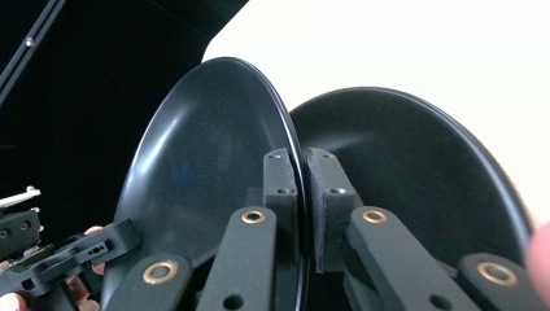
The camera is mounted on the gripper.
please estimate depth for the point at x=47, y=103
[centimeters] Roughly 95.8 cm
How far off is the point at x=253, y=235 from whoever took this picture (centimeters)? Roughly 6.3 cm
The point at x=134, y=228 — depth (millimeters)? Roughly 217 mm
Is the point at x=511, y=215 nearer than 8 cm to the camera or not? No
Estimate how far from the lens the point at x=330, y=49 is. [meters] Roughly 0.277 m
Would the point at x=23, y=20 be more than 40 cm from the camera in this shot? Yes
